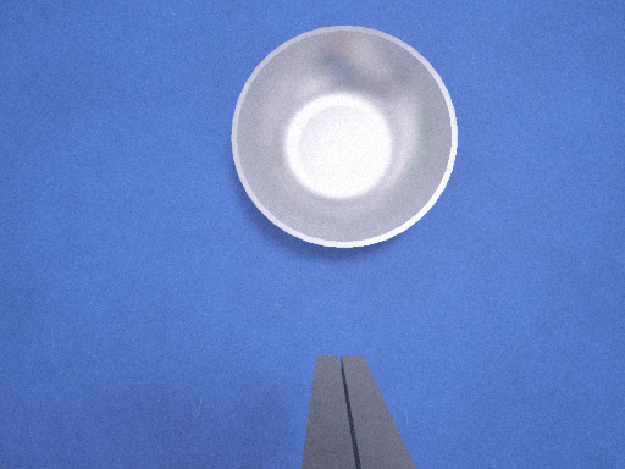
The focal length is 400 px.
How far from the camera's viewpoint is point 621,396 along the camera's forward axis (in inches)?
9.36

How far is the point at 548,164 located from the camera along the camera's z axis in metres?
0.25

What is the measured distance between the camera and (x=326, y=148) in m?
0.25

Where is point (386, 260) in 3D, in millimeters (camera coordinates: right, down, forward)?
(46, 16, 246)

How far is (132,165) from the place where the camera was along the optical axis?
0.25m

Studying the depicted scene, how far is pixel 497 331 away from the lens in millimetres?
242

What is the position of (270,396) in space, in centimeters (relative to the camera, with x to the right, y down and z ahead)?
(-2.6, 9.9, 24.3)

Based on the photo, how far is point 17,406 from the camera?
9.71 inches

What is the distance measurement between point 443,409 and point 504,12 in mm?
252

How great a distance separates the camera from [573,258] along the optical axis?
0.24 meters

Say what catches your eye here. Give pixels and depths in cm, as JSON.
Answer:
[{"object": "bowl", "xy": [344, 136], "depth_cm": 24.7}]

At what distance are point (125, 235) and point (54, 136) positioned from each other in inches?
3.15

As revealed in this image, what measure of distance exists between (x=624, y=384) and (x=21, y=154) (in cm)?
40.1

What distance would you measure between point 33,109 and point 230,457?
25.4 cm

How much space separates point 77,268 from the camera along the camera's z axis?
251 millimetres
